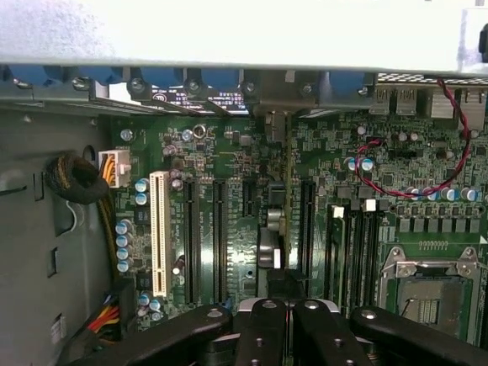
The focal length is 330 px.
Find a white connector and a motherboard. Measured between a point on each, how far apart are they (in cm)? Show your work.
White connector: pixel (160, 202), depth: about 22.1 cm
Motherboard: pixel (221, 170), depth: about 23.2 cm
Offset in the image plane: about 4.5 cm
Depth offset = 23.2 - 22.1 = 1.1 cm
Straight-line distance = sqrt(offset in the image plane^2 + depth offset^2) = sqrt(4.5^2 + 1.1^2) = 4.6 cm
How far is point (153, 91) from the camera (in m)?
0.121
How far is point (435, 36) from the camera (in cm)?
7.9
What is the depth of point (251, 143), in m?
0.231
